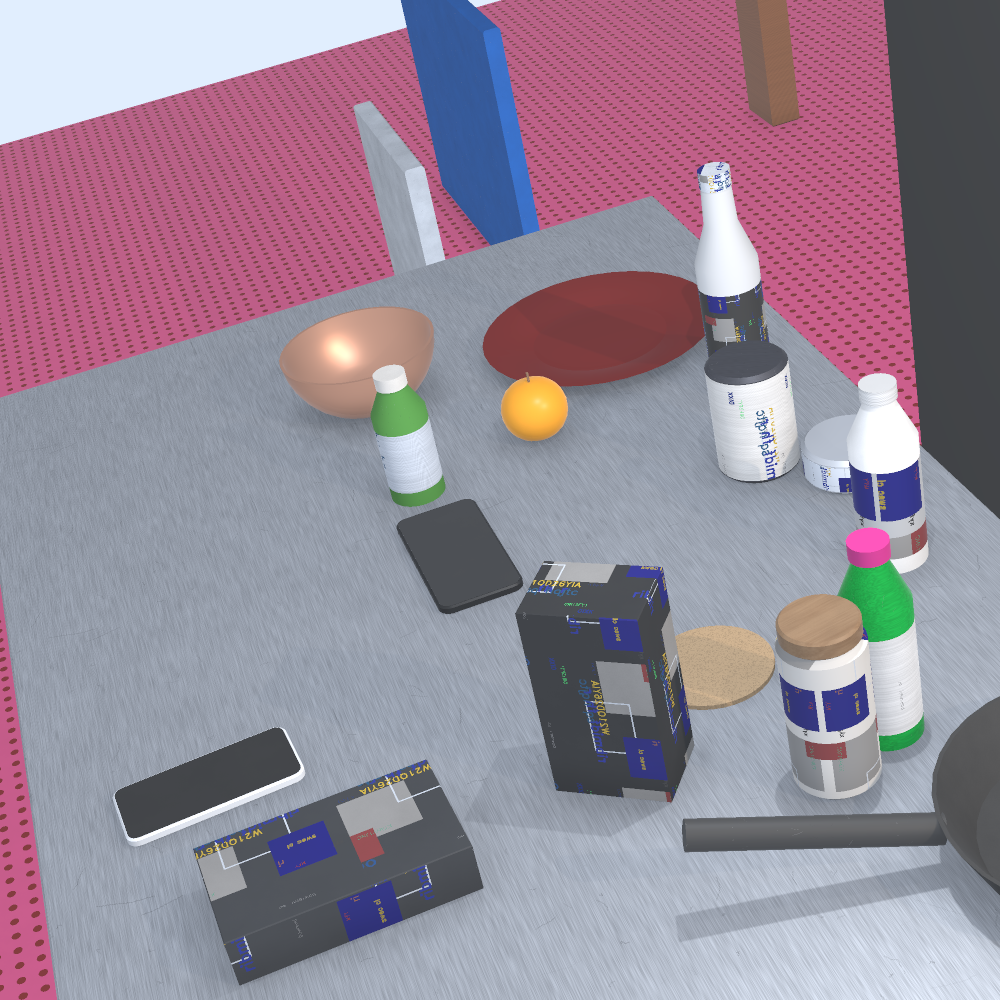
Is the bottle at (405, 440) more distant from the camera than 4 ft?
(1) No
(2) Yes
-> 2
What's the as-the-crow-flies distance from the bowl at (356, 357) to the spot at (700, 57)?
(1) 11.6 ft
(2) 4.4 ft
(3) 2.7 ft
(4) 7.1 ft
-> 1
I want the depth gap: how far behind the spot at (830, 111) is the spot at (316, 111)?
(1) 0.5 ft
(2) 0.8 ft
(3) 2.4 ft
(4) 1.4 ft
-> 3
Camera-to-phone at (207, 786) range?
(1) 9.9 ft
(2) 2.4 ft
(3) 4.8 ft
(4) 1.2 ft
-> 3
